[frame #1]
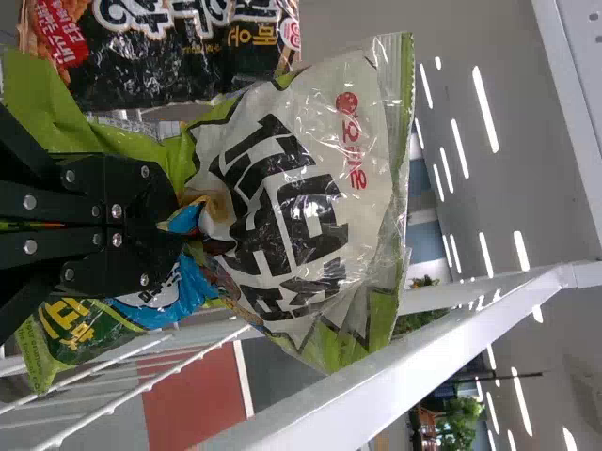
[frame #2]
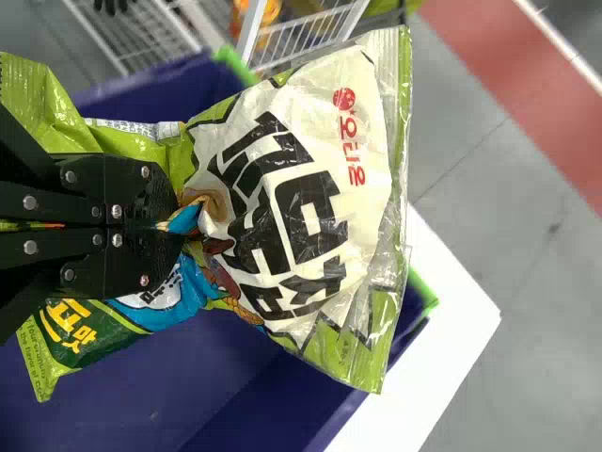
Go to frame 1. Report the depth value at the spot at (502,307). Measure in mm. 167mm.
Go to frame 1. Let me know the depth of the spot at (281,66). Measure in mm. 265mm.
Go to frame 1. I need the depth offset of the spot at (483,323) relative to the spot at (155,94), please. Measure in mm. -121mm.
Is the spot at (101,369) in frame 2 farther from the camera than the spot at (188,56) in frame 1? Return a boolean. True
